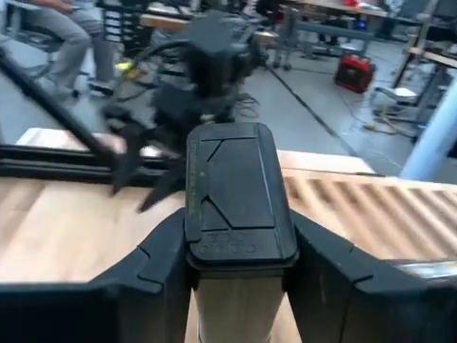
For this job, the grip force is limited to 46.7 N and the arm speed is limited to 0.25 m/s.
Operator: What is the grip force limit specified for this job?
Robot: The grip force limit is 46.7 N.
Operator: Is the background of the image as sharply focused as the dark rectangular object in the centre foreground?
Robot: No, the background appears noticeably blurrier than the object in the foreground.
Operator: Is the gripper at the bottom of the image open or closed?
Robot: Closed around an object
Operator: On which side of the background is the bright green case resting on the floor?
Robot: The case on the floor, towards the right side of the background, is red rather than bright green.
